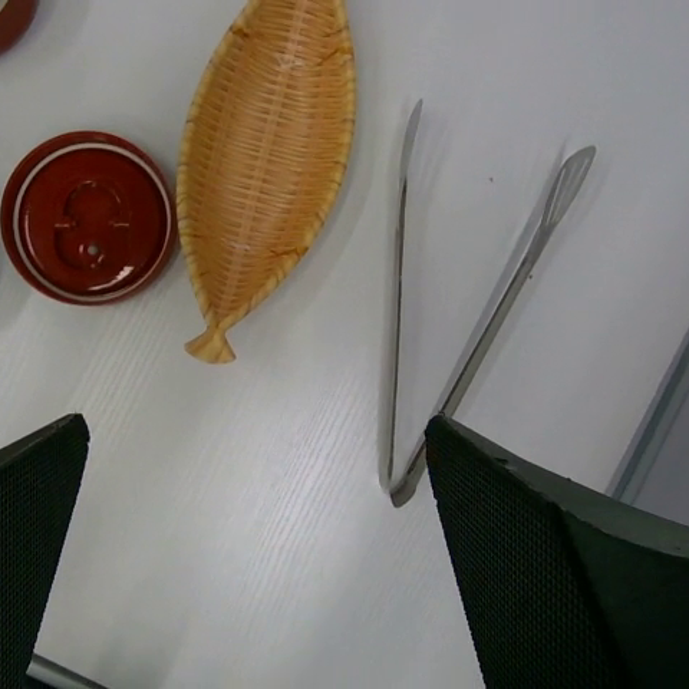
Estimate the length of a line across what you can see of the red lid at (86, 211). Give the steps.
Actual span ≈ 11.5 cm
Edge pixels: (77, 132), (97, 303)
Span in the image = sqrt((97 - 77)^2 + (303 - 132)^2) = 172 px
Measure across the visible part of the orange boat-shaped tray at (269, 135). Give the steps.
Actual span ≈ 10.3 cm
Edge pixels: (180, 164), (338, 192)
Span in the image = sqrt((338 - 180)^2 + (192 - 164)^2) = 160 px
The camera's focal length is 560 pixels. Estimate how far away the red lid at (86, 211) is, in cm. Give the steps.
Distance = focal length * actual span / span in the image = 560 * 11.5 / 172 = 37.4 cm
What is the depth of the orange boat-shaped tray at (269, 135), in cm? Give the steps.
Distance = focal length * actual span / span in the image = 560 * 10.3 / 160 = 36.0 cm
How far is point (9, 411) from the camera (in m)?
0.39
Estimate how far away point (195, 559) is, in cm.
40.0
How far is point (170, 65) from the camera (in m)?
0.39
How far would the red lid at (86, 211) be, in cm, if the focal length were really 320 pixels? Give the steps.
Distance = focal length * actual span / span in the image = 320 * 11.5 / 172 = 21.4 cm
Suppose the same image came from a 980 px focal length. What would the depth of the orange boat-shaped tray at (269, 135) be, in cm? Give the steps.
Distance = focal length * actual span / span in the image = 980 * 10.3 / 160 = 63.1 cm
